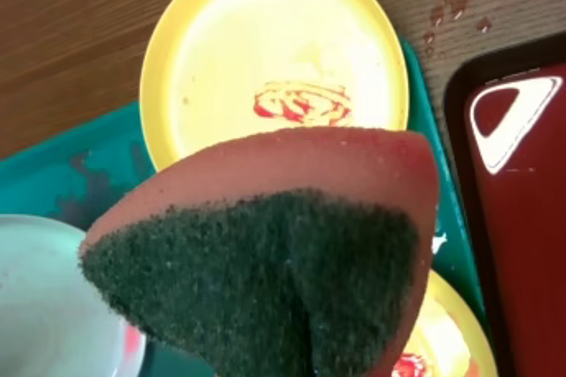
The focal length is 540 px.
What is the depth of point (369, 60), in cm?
32.6
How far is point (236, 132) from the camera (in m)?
0.368
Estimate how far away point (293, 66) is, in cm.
34.7
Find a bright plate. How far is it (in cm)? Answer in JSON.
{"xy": [275, 56], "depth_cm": 35.0}
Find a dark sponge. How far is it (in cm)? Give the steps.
Location: (260, 282)
Endpoints: (201, 357), (339, 200)
Size in the image = √((339 - 201)² + (357 - 200)²) = 209 px
Actual size ≈ 3.2 cm
Distance = focal length × actual size / size in the image = 540 × 3.2 / 209 = 8.3 cm
